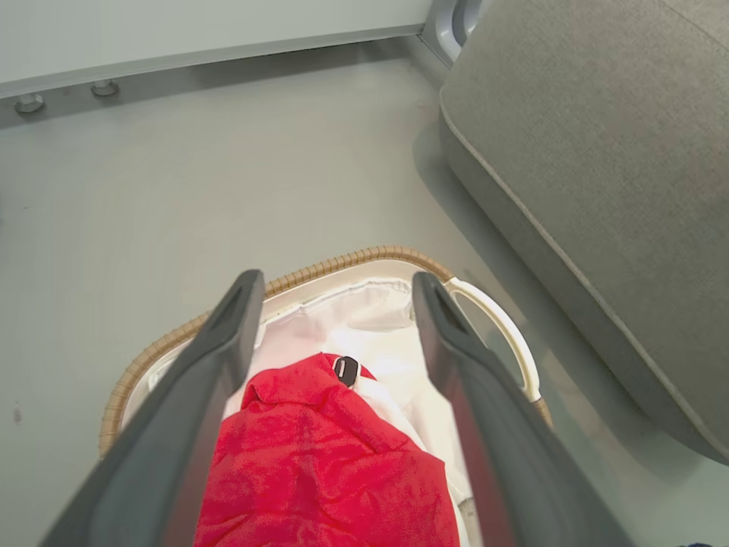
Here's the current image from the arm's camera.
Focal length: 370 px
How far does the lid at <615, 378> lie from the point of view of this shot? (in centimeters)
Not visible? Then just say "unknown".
unknown

From where this photo was taken, how far away is the grey seat at <638, 189>? (in centimeters)
Not visible? Then just say "unknown".
Seen from the camera, the grey seat at <638, 189> lies at a depth of 35 cm.

